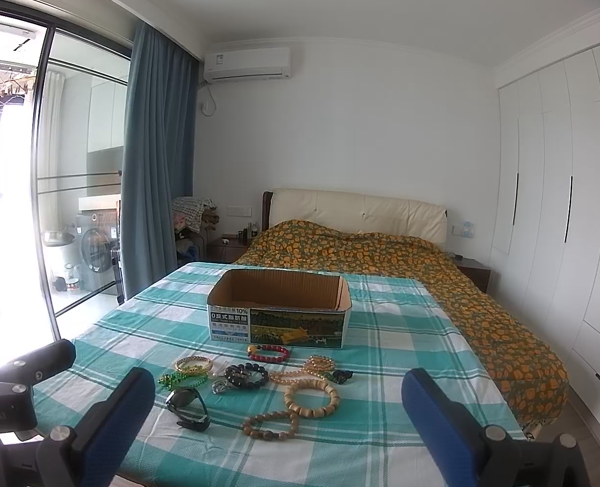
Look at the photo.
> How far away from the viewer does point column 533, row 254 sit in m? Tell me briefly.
Roughly 2.01 meters.
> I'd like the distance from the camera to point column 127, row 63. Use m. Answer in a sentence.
It's roughly 1.92 meters from the lens.
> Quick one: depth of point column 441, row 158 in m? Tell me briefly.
Somewhere near 2.67 meters.
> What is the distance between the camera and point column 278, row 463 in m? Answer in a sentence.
I'd say 0.29 meters.
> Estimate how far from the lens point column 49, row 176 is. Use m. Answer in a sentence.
The camera is 2.40 meters from point column 49, row 176.
